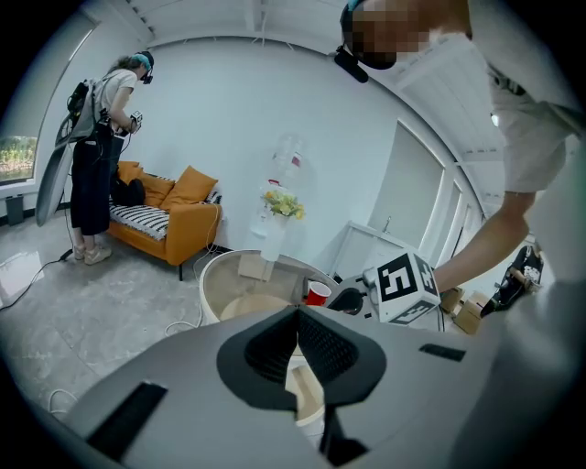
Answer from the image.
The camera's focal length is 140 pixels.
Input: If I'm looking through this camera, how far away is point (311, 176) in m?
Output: 1.35m.
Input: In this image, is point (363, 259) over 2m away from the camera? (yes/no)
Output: No.
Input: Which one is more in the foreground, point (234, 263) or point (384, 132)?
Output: Point (234, 263).
